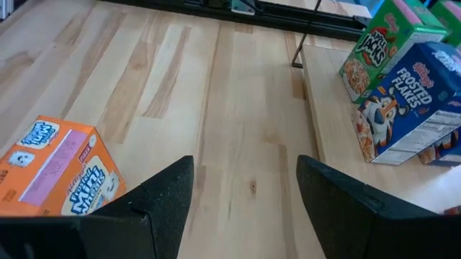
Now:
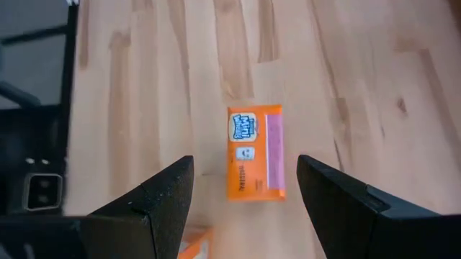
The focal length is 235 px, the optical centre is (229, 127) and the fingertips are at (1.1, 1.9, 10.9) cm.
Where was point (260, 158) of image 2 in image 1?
[33, 168]
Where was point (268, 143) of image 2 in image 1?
[52, 156]
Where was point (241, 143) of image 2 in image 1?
[24, 148]
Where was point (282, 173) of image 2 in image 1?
[47, 189]
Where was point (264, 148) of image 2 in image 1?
[45, 159]
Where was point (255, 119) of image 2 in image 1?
[56, 131]
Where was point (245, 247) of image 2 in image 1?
out of view
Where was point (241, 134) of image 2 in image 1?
[31, 140]
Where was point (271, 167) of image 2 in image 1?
[38, 180]
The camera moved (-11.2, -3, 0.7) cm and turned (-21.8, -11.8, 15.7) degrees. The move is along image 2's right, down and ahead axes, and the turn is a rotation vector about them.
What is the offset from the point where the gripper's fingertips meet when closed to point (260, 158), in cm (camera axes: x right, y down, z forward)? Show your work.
In image 1: (33, 168)
Lens distortion: small
Corrected for the turn = (33, 168) rotated by (21.8, 11.8, -15.7) degrees = (111, 117)
Disparity in x = 111 - 260 = -149 px
Pixels from centre = 111 - 229 = -118 px
Depth = (focal length * move right - pixels from centre * move ahead) / disparity = (235 * (-11.2) - (-118) * 0.7) / (-149) = (-2632 - (-82.6)) / (-149) = -2549.4 / (-149) = 17.1 cm
Right of the camera = (x - centre x) * depth / focal length = (260 - 229) * 17.1 / 235 = 2.3 cm
Down from the camera = (y - centre y) * depth / focal length = (158 - 127) * 17.1 / 235 = 2.3 cm
From the fingertips = (right, down, depth) - fingertips = (2.3, 2.3, 17.1) - (1.1, 1.9, 10.9) = (1.2, 0.4, 6.2) cm
Would the fingertips close on that exact spot? no
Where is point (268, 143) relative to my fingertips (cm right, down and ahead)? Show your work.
In image 1: (52, 156)
Lens distortion: small
Corrected for the turn = (52, 156) rotated by (21.8, 11.8, -15.7) degrees = (120, 104)
Disparity in x = 120 - 268 = -148 px
Pixels from centre = 120 - 229 = -109 px
Depth = (focal length * move right - pixels from centre * move ahead) / disparity = (235 * (-11.2) - (-109) * 0.7) / (-148) = (-2632 - (-76.3)) / (-148) = -2555.7 / (-148) = 17.3 cm
Right of the camera = (x - centre x) * depth / focal length = (268 - 229) * 17.3 / 235 = 2.9 cm
Down from the camera = (y - centre y) * depth / focal length = (143 - 127) * 17.3 / 235 = 1.2 cm
From the fingertips = (right, down, depth) - fingertips = (2.9, 1.2, 17.3) - (1.1, 1.9, 10.9) = (1.8, -0.7, 6.4) cm
Would the fingertips close on that exact spot? no
